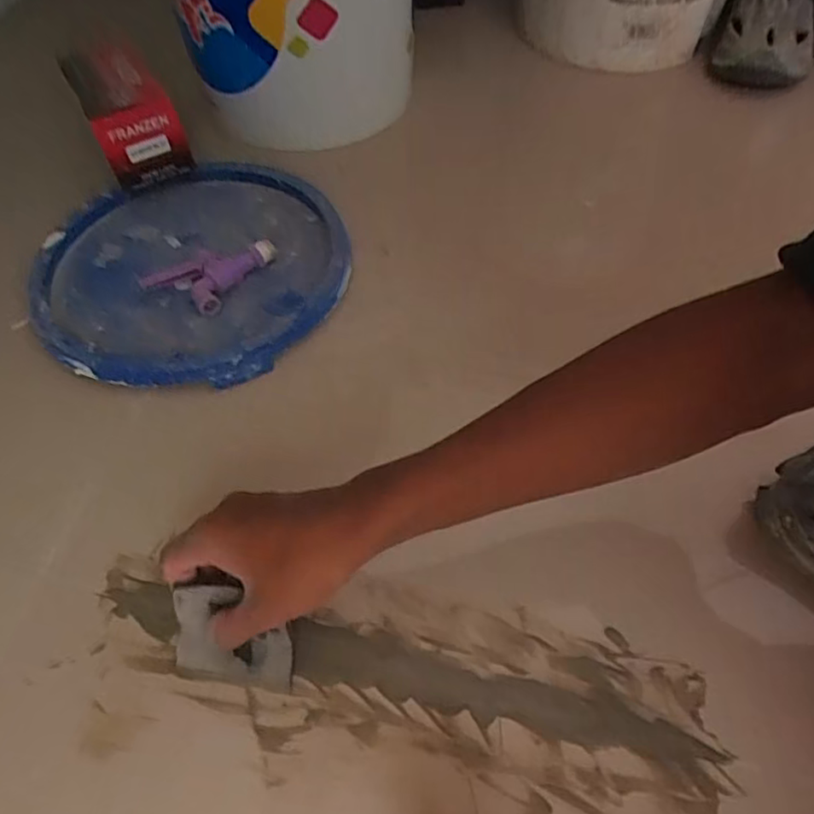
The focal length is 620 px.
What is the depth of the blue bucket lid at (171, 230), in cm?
59.0
